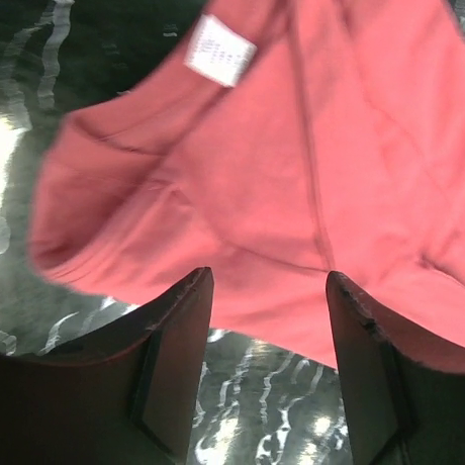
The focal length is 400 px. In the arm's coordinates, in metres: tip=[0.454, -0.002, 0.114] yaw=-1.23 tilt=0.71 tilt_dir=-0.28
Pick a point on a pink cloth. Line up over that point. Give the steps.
Pink cloth: at (364, 154)
Going straight down, the gripper lands at: (202, 217)
Offset right in the image ≈ 0.109 m
Offset up in the image ≈ 0.031 m
Image right, in the arm's axes = (cos(yaw), sin(yaw)) = (cos(-1.23), sin(-1.23)) = (0.334, -0.942)
Image up, in the arm's axes = (-sin(yaw), cos(yaw)) = (0.942, 0.334)
Move = offset right × image right + offset up × image up = 0.109 × (0.334, -0.942) + 0.031 × (0.942, 0.334) = (0.066, -0.092) m
New position = tip + move = (0.454, -0.002) + (0.066, -0.092) = (0.520, -0.094) m
Distance to move = √(0.066² + (-0.092)²) = 0.113 m
Already lined up (within 0.02 m)? 0.113 ≥ 0.02, so no
